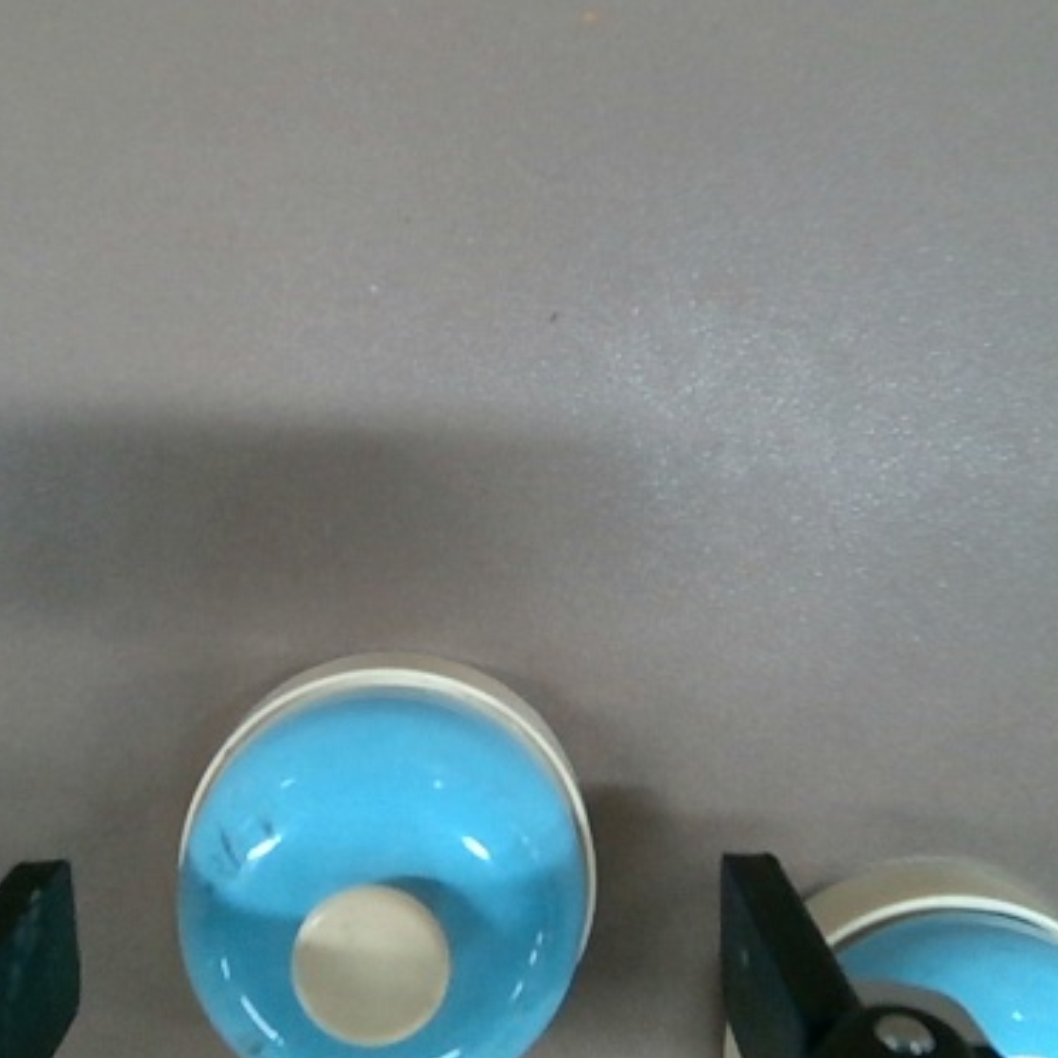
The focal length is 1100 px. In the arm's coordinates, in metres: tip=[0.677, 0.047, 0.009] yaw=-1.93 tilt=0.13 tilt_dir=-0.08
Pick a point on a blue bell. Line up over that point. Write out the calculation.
Blue bell: at (384, 920)
Where the gripper would land: (397, 877)
Gap right in the image ≈ 0.001 m
Gap up in the image ≈ 0.006 m, after correcting for the viewing angle (in raw pixels, the point is below the landing spot)
Image right, in the arm's axes = (cos(yaw), sin(yaw)) = (cos(-1.93), sin(-1.93)) = (-0.352, -0.936)
Image up, in the arm's axes = (-sin(yaw), cos(yaw)) = (0.936, -0.352)
Move = gap right × image right + gap up × image up = 0.001 × (-0.352, -0.936) + 0.006 × (0.936, -0.352) = (0.005, -0.003) m
Target = tip + move = (0.677, 0.047) + (0.005, -0.003) = (0.682, 0.044) m
Distance to move = √(0.005² + (-0.003)²) = 0.006 m
Lined up already (within 0.02 m)? 0.006 < 0.02, so yes
